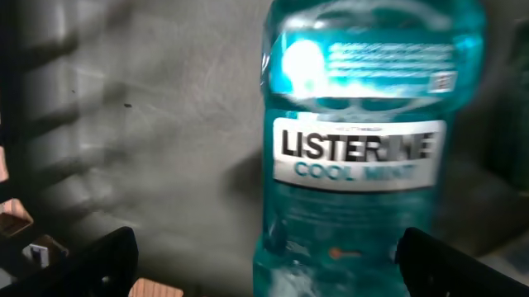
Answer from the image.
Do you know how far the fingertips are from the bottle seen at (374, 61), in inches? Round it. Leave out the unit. 3
